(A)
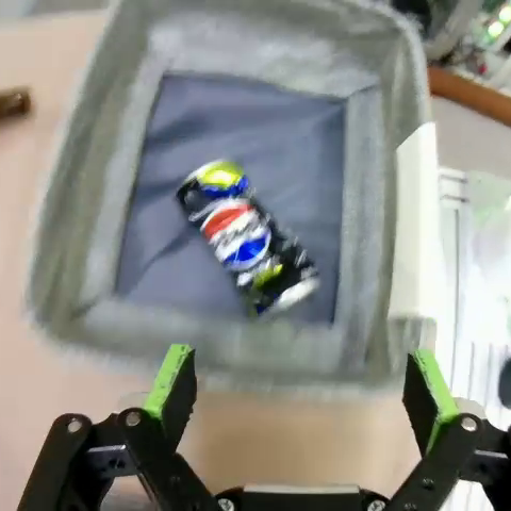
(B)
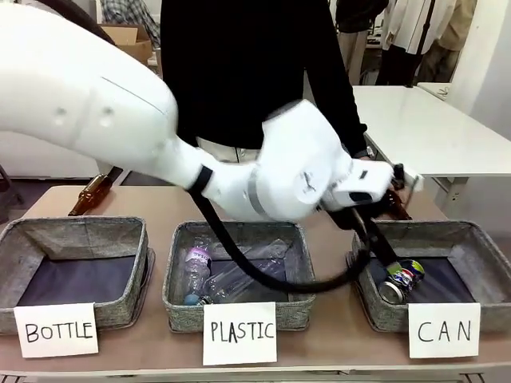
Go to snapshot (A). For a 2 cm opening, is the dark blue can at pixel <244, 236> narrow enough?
No
